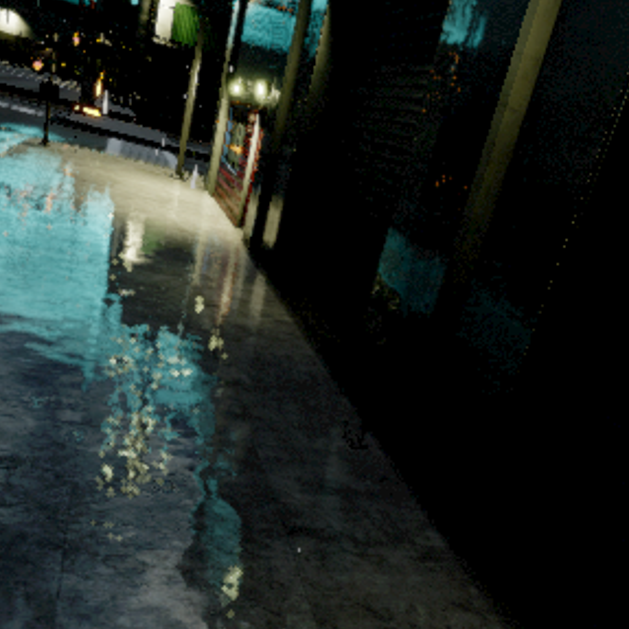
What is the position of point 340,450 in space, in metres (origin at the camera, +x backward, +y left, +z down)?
(-5.52, -0.21, 1.12)

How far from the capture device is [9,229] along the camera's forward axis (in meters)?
10.1

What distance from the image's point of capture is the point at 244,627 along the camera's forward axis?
321cm

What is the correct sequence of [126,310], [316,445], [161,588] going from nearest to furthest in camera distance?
[161,588]
[316,445]
[126,310]

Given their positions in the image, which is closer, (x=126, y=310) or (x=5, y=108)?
(x=126, y=310)

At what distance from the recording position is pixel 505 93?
203 inches

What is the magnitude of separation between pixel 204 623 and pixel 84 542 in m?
0.84

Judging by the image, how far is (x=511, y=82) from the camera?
16.8ft

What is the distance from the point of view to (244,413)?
5.80 m

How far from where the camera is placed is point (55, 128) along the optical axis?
3134cm

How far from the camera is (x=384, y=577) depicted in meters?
3.90

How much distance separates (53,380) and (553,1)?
4.50 meters

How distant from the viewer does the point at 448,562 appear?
4229mm

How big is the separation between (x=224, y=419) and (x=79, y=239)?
19.6 feet

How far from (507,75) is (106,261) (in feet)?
20.4

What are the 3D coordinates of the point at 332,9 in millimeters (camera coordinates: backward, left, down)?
(-11420, -289, -4480)

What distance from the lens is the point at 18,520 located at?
365 cm

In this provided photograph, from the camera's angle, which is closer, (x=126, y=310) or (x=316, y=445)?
(x=316, y=445)

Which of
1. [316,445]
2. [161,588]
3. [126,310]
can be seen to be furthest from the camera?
[126,310]

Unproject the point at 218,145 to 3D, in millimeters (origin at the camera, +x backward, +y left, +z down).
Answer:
(-20411, 2629, -4470)

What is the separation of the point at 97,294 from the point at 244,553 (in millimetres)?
4967

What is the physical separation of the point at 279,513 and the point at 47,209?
939 centimetres
